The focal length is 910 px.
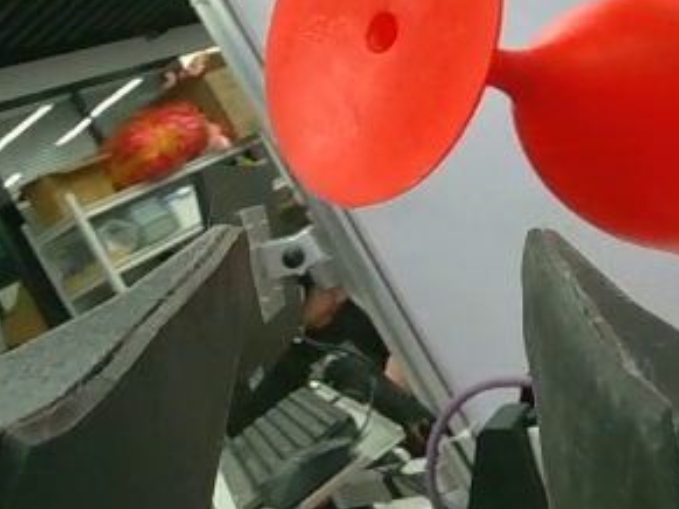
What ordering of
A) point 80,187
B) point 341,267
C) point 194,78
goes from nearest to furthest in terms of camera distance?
point 341,267
point 80,187
point 194,78

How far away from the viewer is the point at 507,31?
78.1cm

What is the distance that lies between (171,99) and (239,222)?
4251 millimetres

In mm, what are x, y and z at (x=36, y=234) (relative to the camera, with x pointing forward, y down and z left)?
(4470, -109, 1431)

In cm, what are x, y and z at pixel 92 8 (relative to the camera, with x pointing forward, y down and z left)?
(452.4, -123.2, 123.1)

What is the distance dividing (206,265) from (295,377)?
1.094m

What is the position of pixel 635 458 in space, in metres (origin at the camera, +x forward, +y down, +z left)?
(0.076, 0.017, -0.025)

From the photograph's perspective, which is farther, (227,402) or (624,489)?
(227,402)

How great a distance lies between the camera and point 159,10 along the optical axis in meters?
5.007

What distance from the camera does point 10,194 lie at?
4.500m

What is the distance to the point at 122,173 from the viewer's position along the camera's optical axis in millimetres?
4562

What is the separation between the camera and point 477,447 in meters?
0.515

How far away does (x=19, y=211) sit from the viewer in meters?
4.490

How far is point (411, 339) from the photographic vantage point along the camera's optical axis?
3.093 feet

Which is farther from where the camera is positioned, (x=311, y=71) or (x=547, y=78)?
(x=547, y=78)

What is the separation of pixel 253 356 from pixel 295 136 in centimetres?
69.8

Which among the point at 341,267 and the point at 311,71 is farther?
the point at 341,267

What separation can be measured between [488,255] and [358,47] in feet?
2.294

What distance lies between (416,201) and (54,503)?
82.6cm

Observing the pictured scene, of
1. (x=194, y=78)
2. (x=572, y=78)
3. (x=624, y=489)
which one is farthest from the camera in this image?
(x=194, y=78)

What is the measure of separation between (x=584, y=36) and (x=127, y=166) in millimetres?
4501

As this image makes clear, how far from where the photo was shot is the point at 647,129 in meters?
0.228

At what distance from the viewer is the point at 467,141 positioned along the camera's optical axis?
0.838m
